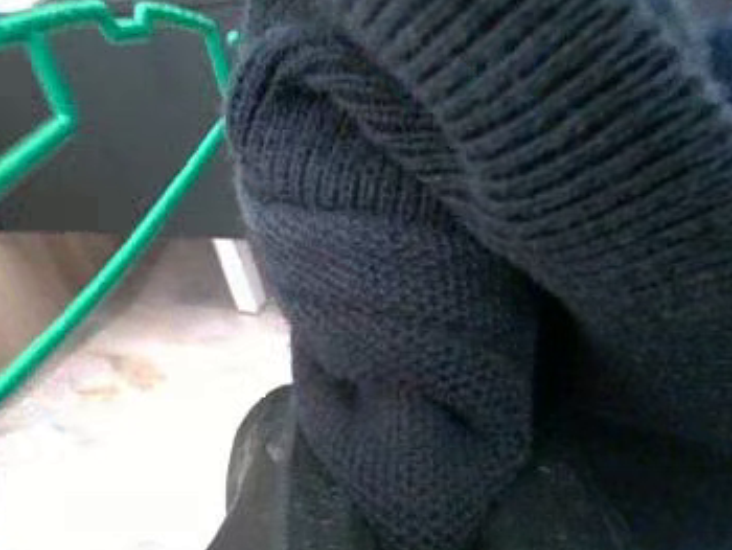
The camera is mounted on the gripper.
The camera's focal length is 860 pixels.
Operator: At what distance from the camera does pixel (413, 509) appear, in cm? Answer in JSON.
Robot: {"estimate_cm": 6.2}
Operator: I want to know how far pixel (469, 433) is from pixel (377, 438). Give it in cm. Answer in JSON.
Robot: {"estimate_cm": 0.7}
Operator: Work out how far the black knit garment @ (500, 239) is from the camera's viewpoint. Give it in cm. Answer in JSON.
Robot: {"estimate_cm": 6.3}
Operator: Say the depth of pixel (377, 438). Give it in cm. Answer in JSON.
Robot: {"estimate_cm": 6.4}
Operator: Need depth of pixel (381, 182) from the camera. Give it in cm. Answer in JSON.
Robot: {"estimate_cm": 6.6}
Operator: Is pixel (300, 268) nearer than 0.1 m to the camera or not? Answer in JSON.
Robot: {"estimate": true}
